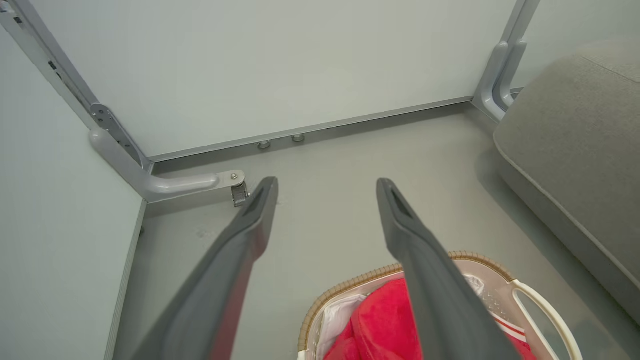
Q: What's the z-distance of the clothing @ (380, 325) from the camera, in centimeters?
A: approximately 30.0 cm
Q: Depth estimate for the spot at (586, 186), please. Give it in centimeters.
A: approximately 36.9 cm
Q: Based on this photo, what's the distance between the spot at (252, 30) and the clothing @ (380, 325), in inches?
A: approximately 20.8 in
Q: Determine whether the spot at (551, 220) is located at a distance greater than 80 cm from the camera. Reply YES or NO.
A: NO
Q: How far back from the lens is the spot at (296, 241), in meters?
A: approximately 0.521 m
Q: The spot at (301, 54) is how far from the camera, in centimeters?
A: approximately 51.2 cm
